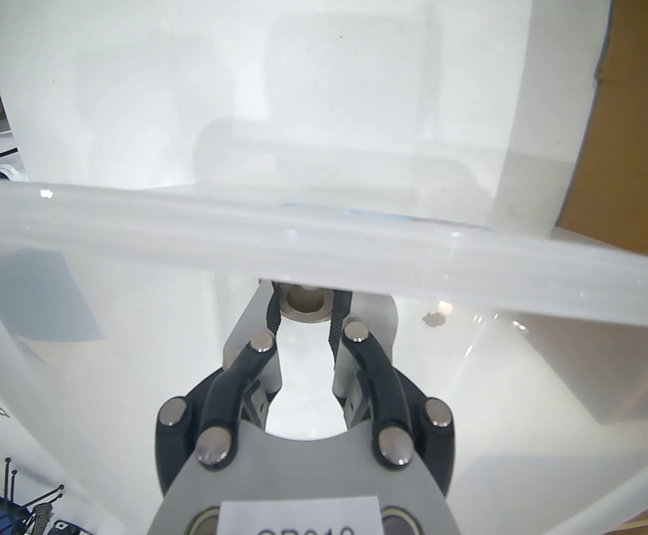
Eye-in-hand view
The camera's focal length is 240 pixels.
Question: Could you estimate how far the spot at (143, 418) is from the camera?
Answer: 246 mm

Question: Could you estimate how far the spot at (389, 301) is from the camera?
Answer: 96 mm

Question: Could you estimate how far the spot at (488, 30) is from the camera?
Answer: 89 mm

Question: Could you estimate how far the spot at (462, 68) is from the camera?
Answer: 97 mm

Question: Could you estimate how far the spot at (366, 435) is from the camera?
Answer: 60 mm

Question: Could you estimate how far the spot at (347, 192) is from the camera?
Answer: 125 mm

